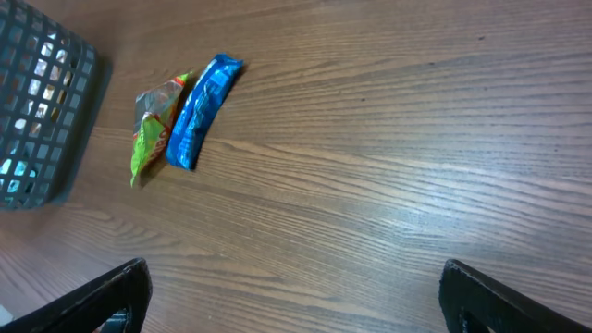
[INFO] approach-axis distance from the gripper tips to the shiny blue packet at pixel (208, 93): 0.382 metres.
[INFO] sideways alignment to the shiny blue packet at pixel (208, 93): Left 0.130 metres.
